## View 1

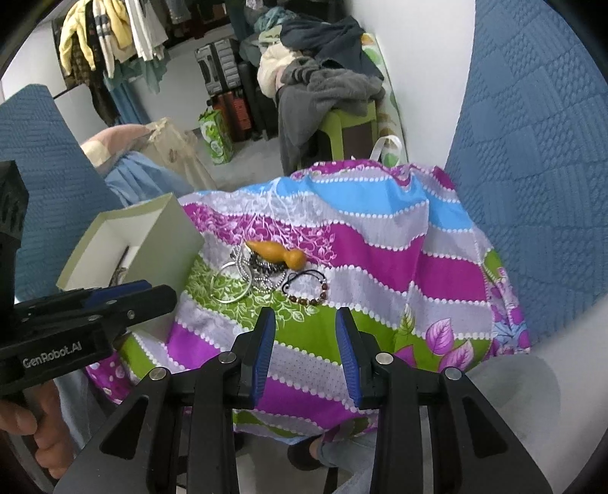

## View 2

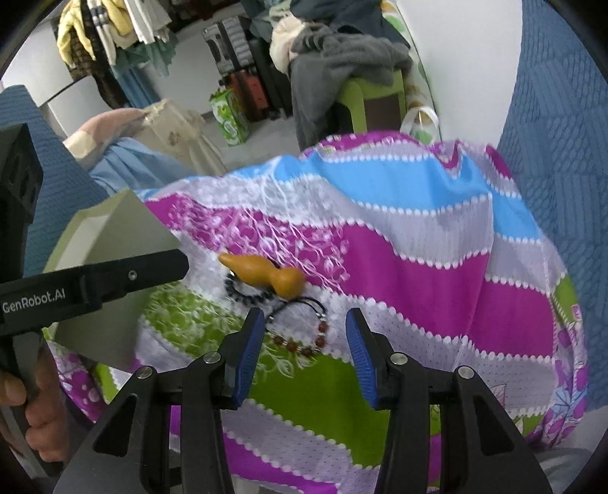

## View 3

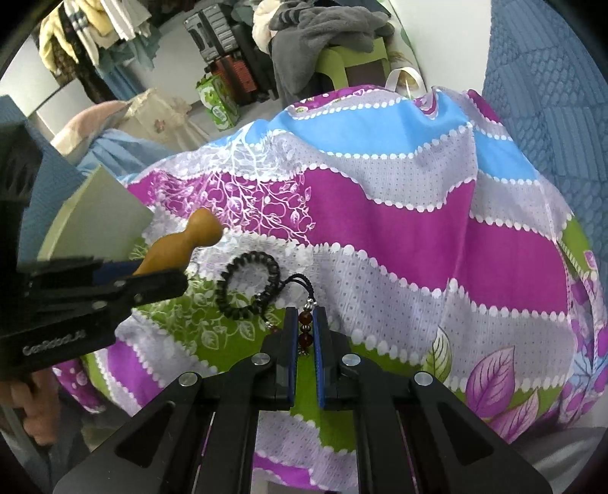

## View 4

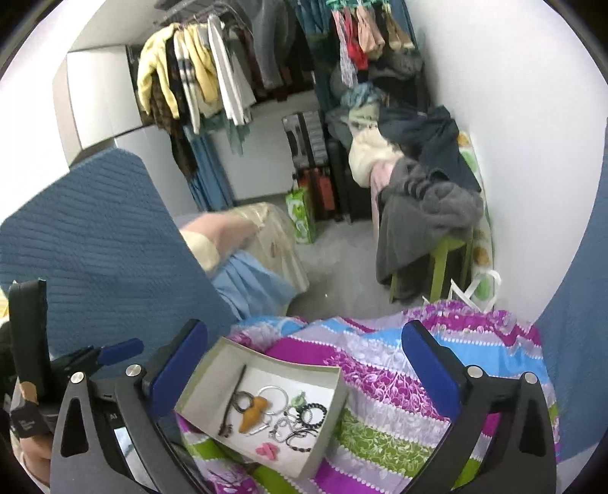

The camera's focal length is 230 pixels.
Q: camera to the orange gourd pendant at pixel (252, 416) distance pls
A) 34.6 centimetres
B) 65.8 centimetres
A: A
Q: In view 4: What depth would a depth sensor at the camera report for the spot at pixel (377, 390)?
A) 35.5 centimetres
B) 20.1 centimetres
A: A
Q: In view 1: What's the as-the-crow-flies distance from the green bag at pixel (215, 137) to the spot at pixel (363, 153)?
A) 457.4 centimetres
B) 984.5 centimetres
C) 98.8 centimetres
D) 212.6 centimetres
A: C
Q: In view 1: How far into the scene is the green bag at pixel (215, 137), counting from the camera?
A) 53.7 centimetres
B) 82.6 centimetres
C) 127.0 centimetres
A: C
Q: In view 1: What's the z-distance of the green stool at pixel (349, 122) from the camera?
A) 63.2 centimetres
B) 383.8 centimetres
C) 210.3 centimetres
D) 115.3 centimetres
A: A
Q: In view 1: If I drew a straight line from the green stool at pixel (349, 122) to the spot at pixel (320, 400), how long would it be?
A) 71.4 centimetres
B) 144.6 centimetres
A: A
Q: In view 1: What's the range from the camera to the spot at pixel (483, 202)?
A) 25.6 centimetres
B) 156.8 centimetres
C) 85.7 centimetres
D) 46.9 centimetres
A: A
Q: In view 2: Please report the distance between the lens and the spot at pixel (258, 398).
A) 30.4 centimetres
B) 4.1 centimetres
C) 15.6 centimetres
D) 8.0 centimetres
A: C
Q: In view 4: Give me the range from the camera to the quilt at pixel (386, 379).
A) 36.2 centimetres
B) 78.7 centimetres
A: A
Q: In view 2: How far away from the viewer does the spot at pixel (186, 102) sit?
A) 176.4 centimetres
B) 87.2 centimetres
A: A
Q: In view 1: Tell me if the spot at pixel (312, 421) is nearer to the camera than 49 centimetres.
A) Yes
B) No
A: A
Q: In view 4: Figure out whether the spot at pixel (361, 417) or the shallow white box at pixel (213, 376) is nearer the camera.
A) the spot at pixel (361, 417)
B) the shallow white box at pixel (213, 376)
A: A
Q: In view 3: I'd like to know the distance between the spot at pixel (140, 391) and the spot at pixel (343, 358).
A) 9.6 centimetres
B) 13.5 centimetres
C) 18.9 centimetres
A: C
